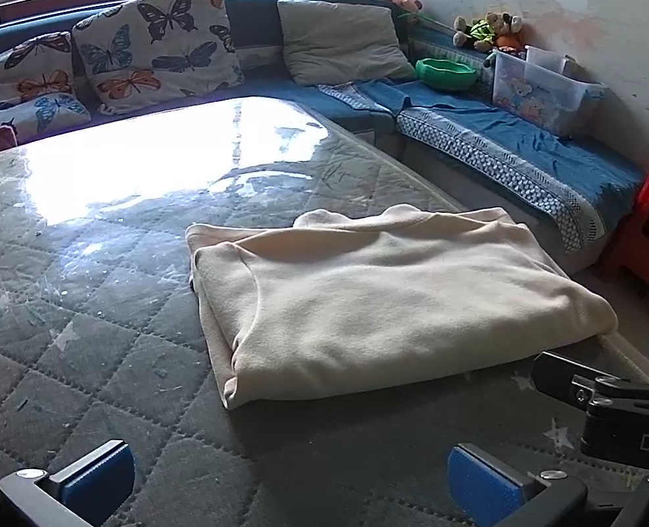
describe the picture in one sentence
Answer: A folded cream garment lies on a grey quilted surface in front of gripper jaws with blue pads, with a blue sofa, cushions and a bin of toys behind.
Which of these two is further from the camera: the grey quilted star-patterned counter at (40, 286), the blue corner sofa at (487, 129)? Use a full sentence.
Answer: Of the pair the grey quilted star-patterned counter at (40, 286) and the blue corner sofa at (487, 129), the one farther out is the blue corner sofa.
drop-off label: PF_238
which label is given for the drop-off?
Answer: PF_238
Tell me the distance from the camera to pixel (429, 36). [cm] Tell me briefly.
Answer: The camera sees pixel (429, 36) at a depth of 217.3 cm.
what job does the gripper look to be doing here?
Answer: It looks like it's folding a piece of clothing.
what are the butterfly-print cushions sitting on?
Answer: They're on the blue sofa.
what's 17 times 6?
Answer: 102
